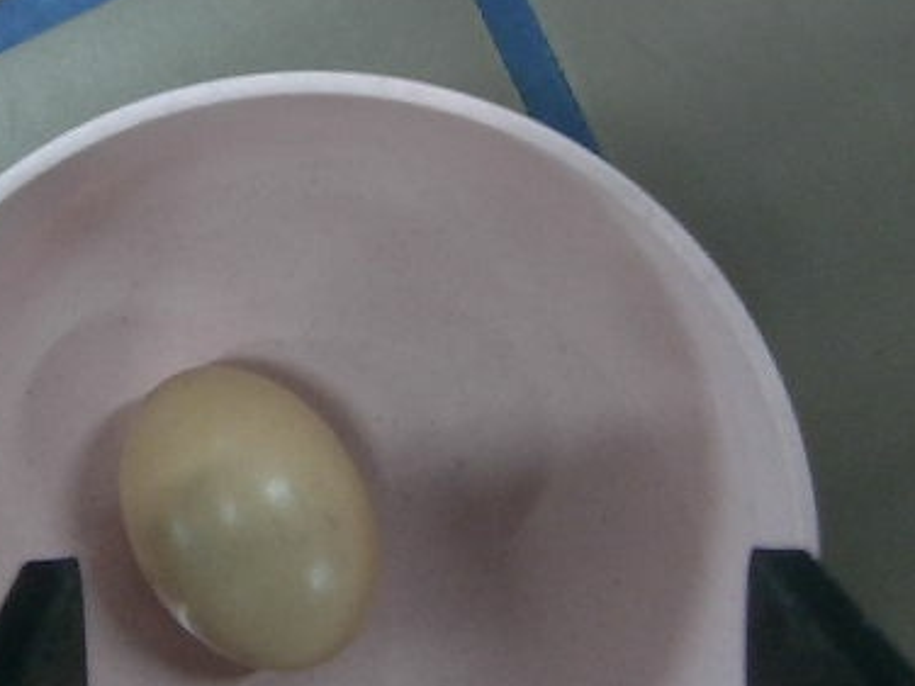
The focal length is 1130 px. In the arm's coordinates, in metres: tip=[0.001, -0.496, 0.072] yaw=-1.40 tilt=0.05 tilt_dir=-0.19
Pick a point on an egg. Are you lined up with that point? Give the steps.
Egg: pixel (251, 531)
Where the gripper would land: (377, 450)
Offset right in the image ≈ -0.024 m
Offset up in the image ≈ -0.004 m
Image right, in the arm's axes = (cos(yaw), sin(yaw)) = (cos(-1.40), sin(-1.40)) = (0.170, -0.985)
Image up, in the arm's axes = (-sin(yaw), cos(yaw)) = (0.985, 0.170)
Move = offset right × image right + offset up × image up = -0.024 × (0.170, -0.985) + (-0.004) × (0.985, 0.170) = (-0.008, 0.023) m
Goal = tip + move = (0.001, -0.496) + (-0.008, 0.023) = (-0.007, -0.473) m
Distance to move = √((-0.008)² + 0.023²) = 0.024 m
Lined up (within 0.02 m)? 0.024 ≥ 0.02, so no
